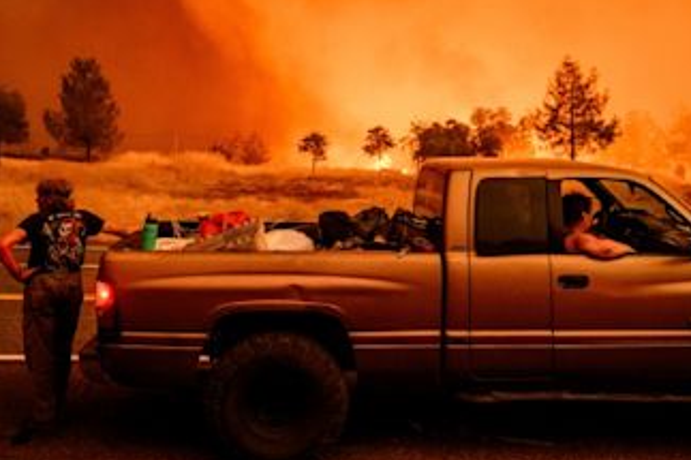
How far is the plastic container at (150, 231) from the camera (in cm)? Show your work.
Endpoints: (149, 215), (146, 250)
True size ≈ 24.7 cm
Size in pixels = √((149 − 146)² + (250 − 215)²) = 35 px
Focal length ≈ 740 px
Depth = focal length × true size / size in pixels = 740 × 24.7 / 35 = 522.2 cm
